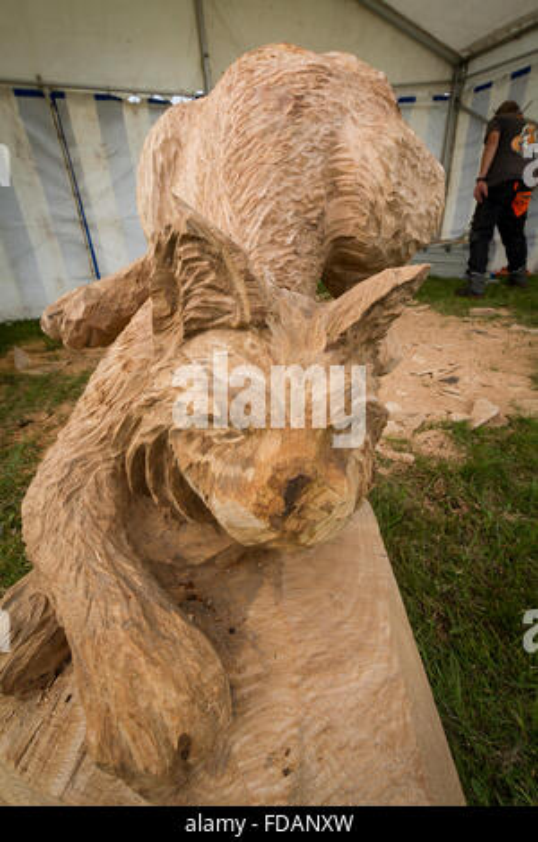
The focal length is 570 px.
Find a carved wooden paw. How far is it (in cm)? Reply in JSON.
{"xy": [151, 697], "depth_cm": 82.5}
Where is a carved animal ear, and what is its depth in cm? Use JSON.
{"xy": [199, 280], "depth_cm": 82.3}
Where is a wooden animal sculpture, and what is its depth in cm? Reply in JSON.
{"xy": [278, 181], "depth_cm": 126.9}
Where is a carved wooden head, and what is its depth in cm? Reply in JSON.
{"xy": [259, 341], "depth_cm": 80.3}
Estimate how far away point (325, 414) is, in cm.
74.2
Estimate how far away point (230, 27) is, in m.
4.08
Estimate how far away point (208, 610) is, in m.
1.05
